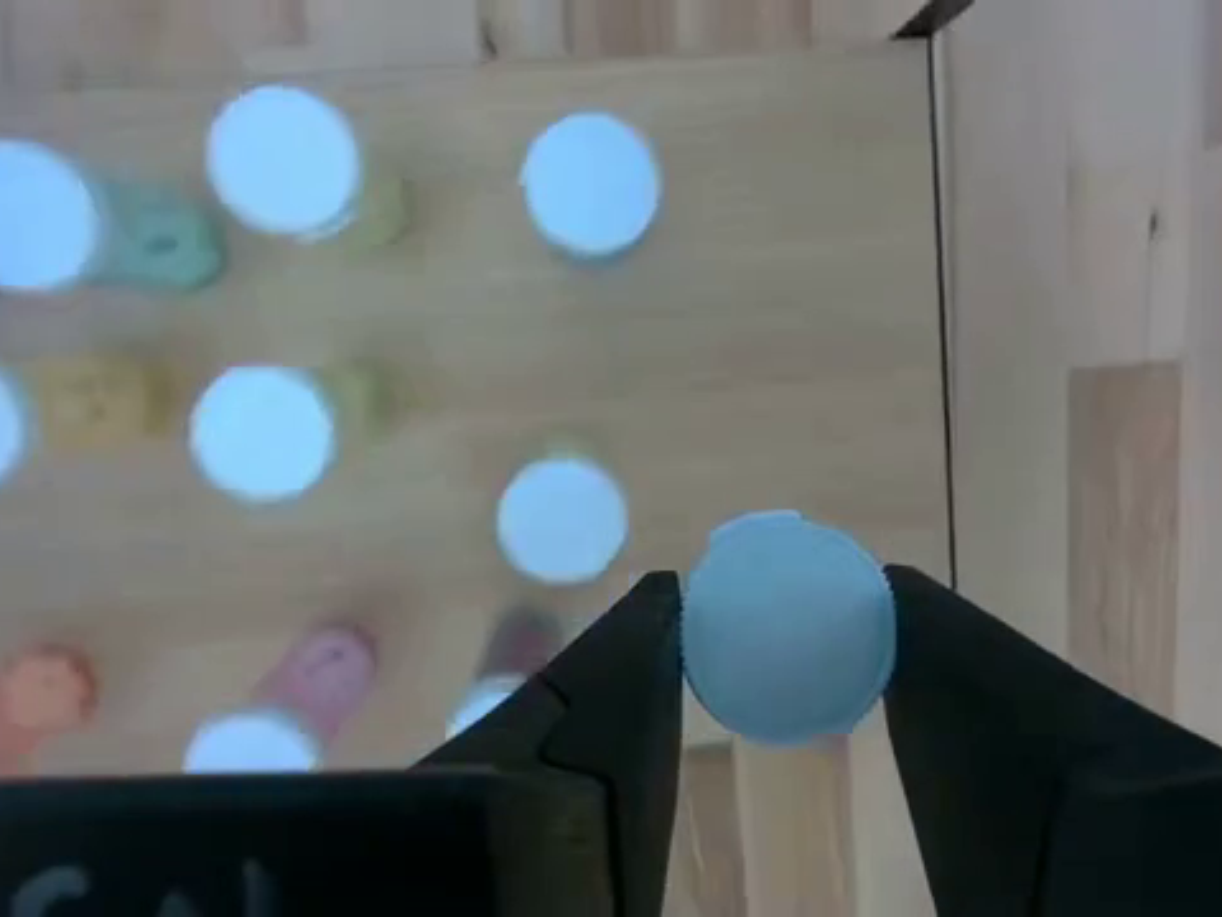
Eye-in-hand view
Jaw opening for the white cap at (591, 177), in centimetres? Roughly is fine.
3 centimetres
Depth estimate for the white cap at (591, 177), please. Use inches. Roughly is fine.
6 inches
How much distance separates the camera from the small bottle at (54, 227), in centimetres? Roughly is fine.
15 centimetres
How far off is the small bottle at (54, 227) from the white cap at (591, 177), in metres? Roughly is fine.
0.10 metres
